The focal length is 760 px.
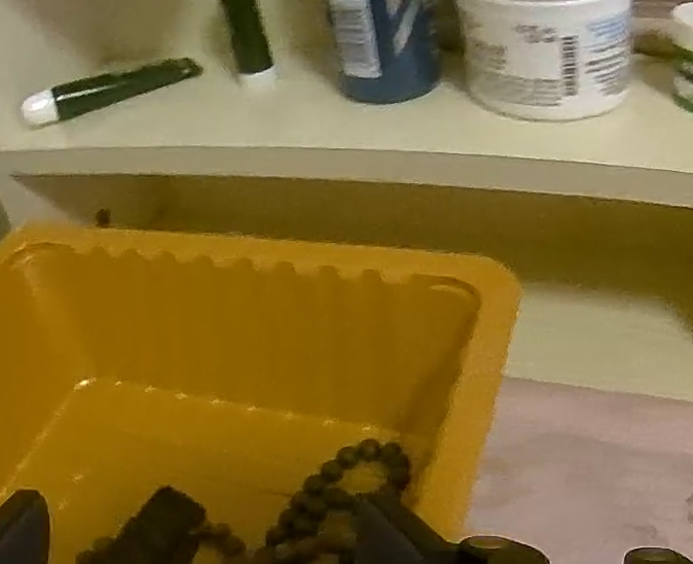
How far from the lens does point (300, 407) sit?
0.296 meters

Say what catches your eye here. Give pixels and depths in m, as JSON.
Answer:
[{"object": "white jar", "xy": [541, 21], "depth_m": 0.235}, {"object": "white shelf", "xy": [410, 154], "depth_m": 0.260}, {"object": "orange ribbed plastic tray", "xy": [101, 319], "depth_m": 0.307}]

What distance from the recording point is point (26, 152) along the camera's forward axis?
31.4 cm

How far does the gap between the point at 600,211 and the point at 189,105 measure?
19.4 centimetres

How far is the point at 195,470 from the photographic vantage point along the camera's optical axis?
28.1cm

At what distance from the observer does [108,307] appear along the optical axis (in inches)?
11.90

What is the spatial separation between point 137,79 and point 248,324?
0.133 meters

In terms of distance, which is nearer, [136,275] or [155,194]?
[136,275]

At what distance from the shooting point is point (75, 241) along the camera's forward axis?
0.974ft

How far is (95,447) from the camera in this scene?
0.294 m

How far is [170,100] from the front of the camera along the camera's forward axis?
32.6 cm

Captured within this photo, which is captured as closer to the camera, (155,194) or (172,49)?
(172,49)

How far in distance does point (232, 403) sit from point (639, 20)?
224 millimetres

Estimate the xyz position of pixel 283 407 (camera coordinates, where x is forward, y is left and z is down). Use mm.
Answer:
(299, 24, 49)

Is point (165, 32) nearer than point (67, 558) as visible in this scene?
No

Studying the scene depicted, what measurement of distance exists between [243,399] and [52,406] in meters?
0.085

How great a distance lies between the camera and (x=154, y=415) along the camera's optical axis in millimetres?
306

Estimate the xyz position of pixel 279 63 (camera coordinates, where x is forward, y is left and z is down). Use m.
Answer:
(0.327, 0.027, -0.096)
